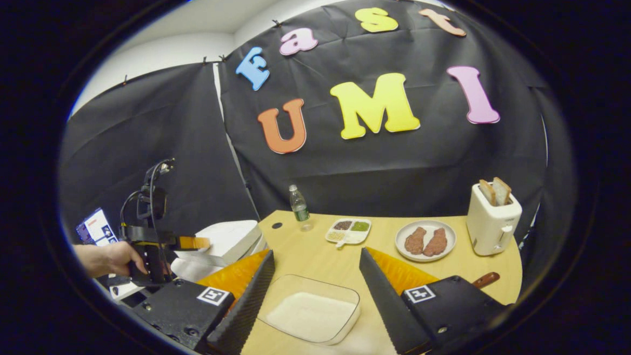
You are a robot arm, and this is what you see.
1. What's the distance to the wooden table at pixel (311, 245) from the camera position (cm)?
59.1 cm.
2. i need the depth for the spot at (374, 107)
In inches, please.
26.1 in.
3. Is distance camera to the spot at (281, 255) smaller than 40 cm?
No.
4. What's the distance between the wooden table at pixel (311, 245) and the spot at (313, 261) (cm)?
9.2 cm.
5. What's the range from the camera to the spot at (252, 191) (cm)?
112.1 cm.
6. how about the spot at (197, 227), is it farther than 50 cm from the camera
Yes.
